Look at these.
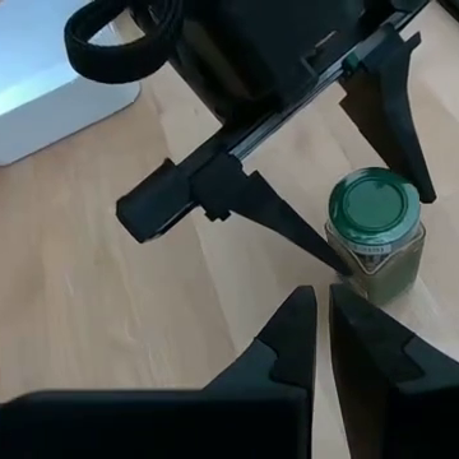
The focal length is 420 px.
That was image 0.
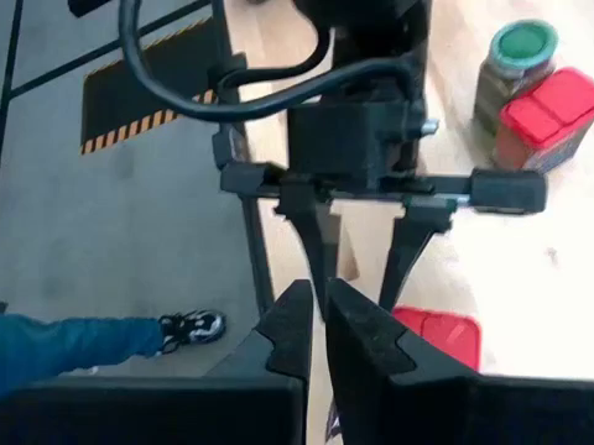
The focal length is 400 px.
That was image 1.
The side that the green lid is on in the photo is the right.
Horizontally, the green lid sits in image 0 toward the right.
